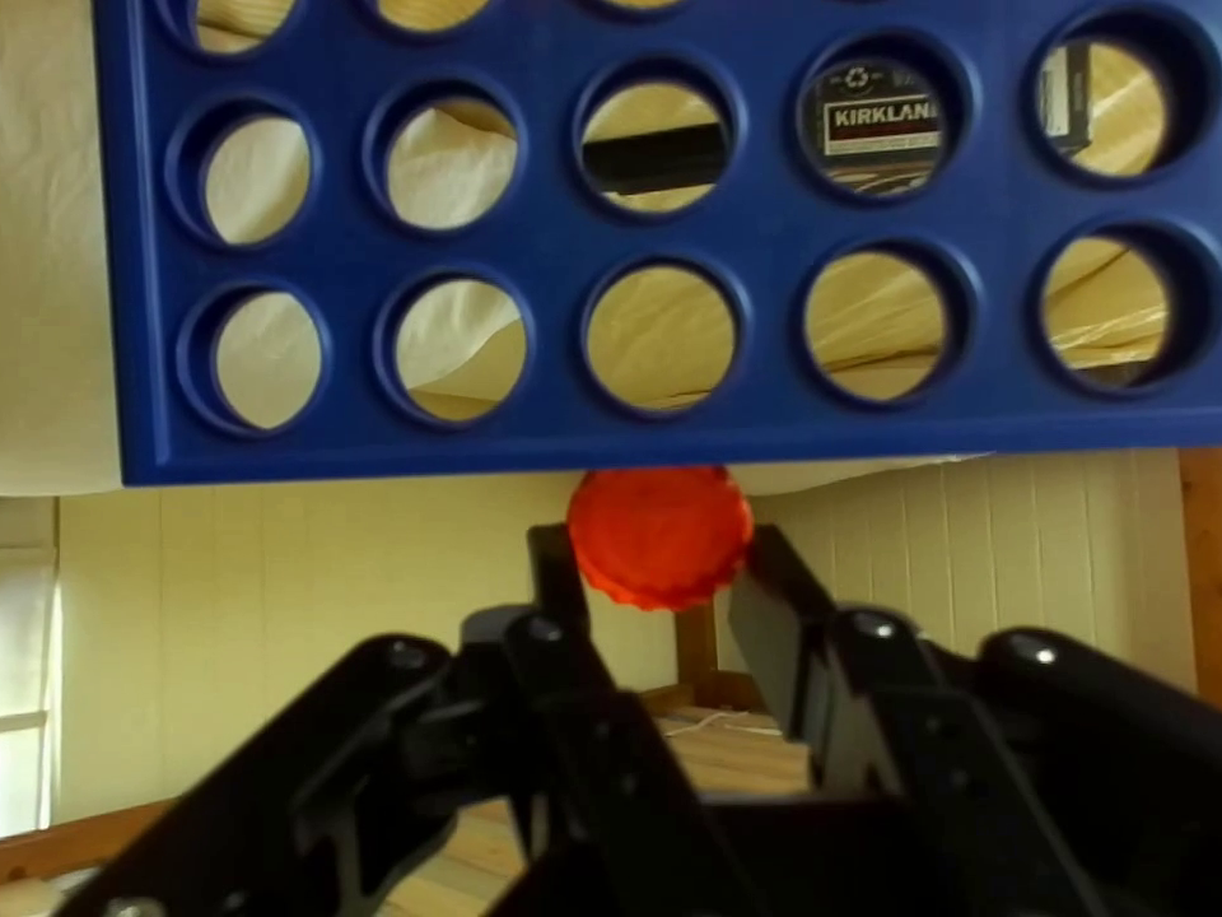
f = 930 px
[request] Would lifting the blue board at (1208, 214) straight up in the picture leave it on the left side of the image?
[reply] no
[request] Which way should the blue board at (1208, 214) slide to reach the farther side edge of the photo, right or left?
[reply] left
